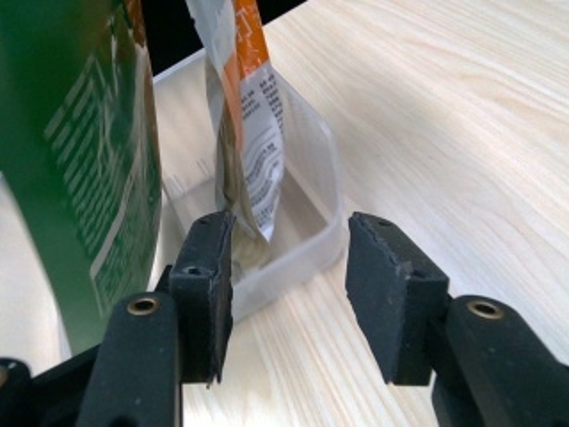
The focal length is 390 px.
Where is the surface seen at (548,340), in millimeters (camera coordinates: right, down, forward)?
(125, 61, 194)

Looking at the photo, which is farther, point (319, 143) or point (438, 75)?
point (438, 75)

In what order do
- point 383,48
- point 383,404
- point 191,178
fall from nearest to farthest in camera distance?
1. point 383,404
2. point 191,178
3. point 383,48

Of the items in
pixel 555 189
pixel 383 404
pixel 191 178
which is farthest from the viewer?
pixel 191 178

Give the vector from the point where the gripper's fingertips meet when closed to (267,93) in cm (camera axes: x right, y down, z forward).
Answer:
(-0.9, -7.5, 10.2)

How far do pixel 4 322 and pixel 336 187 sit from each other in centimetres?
23.1

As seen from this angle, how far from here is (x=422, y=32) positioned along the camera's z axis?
1.117 ft

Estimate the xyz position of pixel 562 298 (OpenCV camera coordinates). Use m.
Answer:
(0.137, 0.042, 0.203)

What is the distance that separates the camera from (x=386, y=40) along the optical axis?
1.145 feet

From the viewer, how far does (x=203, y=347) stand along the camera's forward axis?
0.074 metres

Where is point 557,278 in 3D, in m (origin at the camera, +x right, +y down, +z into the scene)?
(0.138, 0.033, 0.208)

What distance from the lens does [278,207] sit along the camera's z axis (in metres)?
0.281

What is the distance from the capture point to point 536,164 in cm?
24.6

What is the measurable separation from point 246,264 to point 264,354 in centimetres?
6.0

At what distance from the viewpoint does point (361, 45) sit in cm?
35.4

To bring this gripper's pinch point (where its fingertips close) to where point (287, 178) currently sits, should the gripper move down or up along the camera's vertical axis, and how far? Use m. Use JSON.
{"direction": "up", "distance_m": 0.035}

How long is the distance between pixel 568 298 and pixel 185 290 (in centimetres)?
20.7

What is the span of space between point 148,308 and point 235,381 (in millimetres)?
173

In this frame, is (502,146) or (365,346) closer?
(365,346)

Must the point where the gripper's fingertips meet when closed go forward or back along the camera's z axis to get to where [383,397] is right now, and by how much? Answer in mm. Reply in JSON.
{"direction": "forward", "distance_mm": 86}

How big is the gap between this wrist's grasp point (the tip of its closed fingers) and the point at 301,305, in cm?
13.4

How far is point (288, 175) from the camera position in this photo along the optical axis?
0.293 m

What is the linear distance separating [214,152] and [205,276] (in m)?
0.236

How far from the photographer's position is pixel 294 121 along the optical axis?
0.230 metres

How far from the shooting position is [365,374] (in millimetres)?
207

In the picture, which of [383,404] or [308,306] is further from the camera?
[308,306]

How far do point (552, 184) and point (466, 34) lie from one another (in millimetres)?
155
